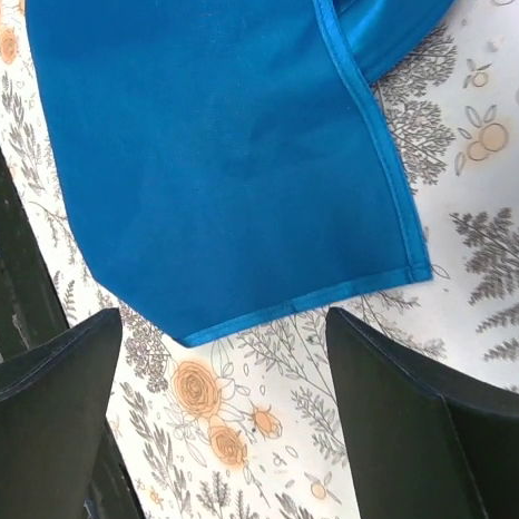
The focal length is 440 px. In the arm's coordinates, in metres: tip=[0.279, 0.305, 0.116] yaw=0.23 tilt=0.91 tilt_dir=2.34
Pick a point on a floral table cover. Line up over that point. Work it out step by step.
Floral table cover: at (227, 429)
Going straight down, the gripper lands at: (324, 280)
Offset right in the image: about -0.067 m
Offset up in the image: about -0.107 m
Image right, in the arm's axes = (cos(yaw), sin(yaw)) = (cos(0.23), sin(0.23)) = (0.974, 0.228)
Image up, in the arm's axes = (-sin(yaw), cos(yaw)) = (-0.228, 0.974)
Move = offset right * image right + offset up * image up = -0.067 * (0.974, 0.228) + (-0.107) * (-0.228, 0.974) = (-0.041, -0.119) m
New position = tip + move = (0.279, 0.305) + (-0.041, -0.119) = (0.238, 0.186) m
Distance to move = sqrt((-0.041)^2 + (-0.119)^2) = 0.126 m
Lined up already (within 0.02 m)? 0.126 >= 0.02, so no
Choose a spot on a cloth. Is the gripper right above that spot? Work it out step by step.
Cloth: at (187, 104)
Going straight down, the gripper lands at: (324, 280)
Offset right in the image: about -0.069 m
Offset up in the image: about 0.092 m
Image right, in the arm's axes = (cos(yaw), sin(yaw)) = (cos(0.23), sin(0.23)) = (0.974, 0.228)
Image up, in the arm's axes = (-sin(yaw), cos(yaw)) = (-0.228, 0.974)
Move = offset right * image right + offset up * image up = -0.069 * (0.974, 0.228) + 0.092 * (-0.228, 0.974) = (-0.088, 0.074) m
New position = tip + move = (0.279, 0.305) + (-0.088, 0.074) = (0.191, 0.379) m
Distance to move = sqrt((-0.088)^2 + 0.074^2) = 0.115 m
Lined up (within 0.02 m)? 0.115 >= 0.02, so no
